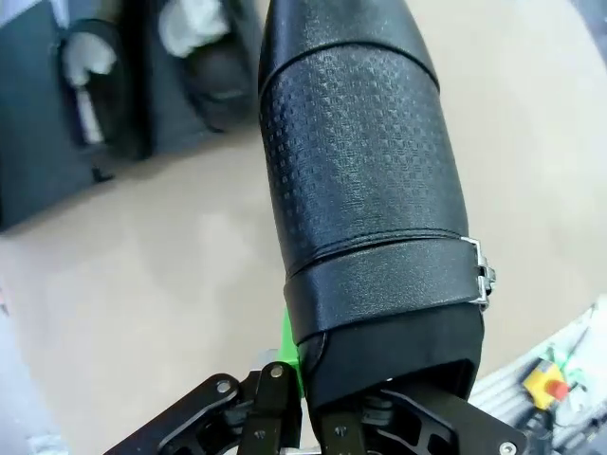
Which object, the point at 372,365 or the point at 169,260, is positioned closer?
the point at 372,365

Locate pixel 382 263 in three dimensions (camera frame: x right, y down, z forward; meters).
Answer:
(0.021, 0.008, 0.094)

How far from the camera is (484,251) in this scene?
42.7 cm

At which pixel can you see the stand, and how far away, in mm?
[38, 143], 290 mm

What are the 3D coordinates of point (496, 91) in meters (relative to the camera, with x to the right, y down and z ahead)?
(0.286, -0.214, 0.437)

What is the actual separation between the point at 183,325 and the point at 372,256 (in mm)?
347

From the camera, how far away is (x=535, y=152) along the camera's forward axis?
443mm

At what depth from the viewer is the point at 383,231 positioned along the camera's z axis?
0.317 feet

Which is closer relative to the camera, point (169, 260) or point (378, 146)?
point (378, 146)

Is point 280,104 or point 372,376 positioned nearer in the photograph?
point 372,376

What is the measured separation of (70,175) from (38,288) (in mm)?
180

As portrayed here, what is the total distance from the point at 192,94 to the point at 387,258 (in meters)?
0.23

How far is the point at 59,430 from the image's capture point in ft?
1.16

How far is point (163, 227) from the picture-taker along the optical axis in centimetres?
38.2

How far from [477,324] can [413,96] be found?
0.08 meters

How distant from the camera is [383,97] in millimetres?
105

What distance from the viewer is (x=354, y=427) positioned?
82 millimetres

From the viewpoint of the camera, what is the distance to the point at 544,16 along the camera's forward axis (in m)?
0.46
